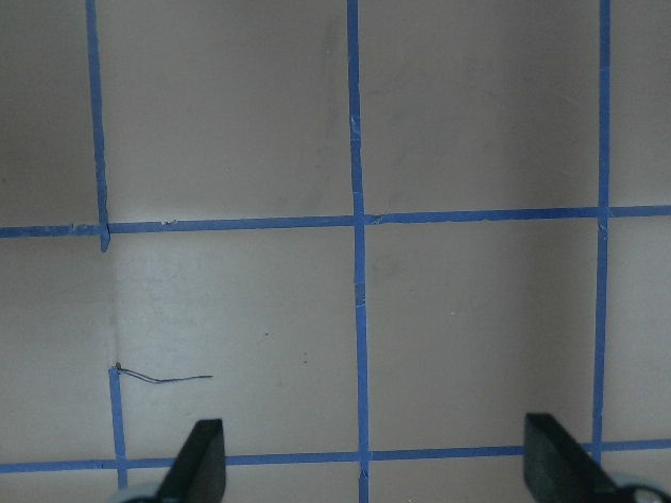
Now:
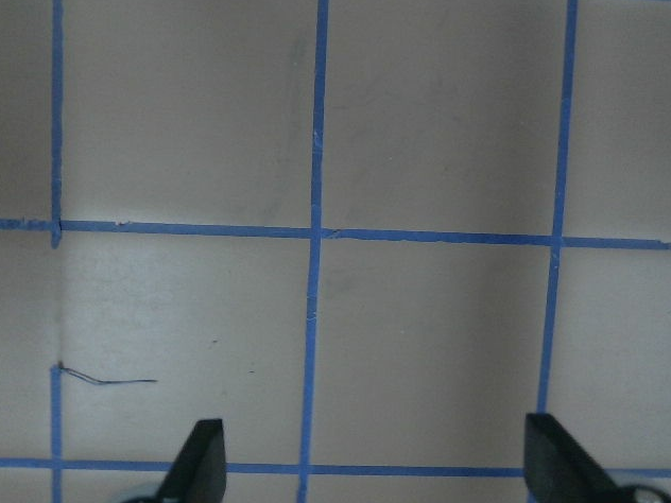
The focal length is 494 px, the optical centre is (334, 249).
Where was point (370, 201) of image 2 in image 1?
[411, 184]
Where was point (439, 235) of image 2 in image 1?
[483, 213]
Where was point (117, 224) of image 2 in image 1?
[163, 224]
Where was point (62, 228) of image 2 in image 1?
[110, 231]
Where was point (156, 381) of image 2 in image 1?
[212, 377]
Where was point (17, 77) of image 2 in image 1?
[57, 86]
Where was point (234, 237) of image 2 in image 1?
[278, 229]
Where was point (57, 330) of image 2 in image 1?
[112, 332]
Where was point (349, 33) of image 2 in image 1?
[381, 16]
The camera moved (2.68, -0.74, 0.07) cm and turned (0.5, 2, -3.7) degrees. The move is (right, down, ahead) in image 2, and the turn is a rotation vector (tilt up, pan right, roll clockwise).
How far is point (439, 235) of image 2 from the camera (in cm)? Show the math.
Match in image 1: (483, 213)
Lens distortion: small
Corrected for the turn = (483, 213) rotated by (-0.5, -2, 3.7) degrees = (466, 227)
Disparity in x = 466 - 439 = 27 px
Pixels from centre = 466 - 334 = 132 px
Depth = (focal length × move right - pixels from centre × move ahead) / disparity = (494 × 2.68 - 132 × 0.07) / 27 = (1323.92 - 9.24) / 27 = 1314.68 / 27 = 48.7 cm
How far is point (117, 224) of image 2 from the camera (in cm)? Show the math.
Match in image 1: (163, 224)
Lens distortion: small
Corrected for the turn = (163, 224) rotated by (-0.5, -2, 3.7) degrees = (145, 216)
Disparity in x = 145 - 117 = 28 px
Pixels from centre = 145 - 334 = -189 px
Depth = (focal length × move right - pixels from centre × move ahead) / disparity = (494 × 2.68 - (-189) × 0.07) / 28 = (1323.92 - (-13.23)) / 28 = 1337.15 / 28 = 47.8 cm
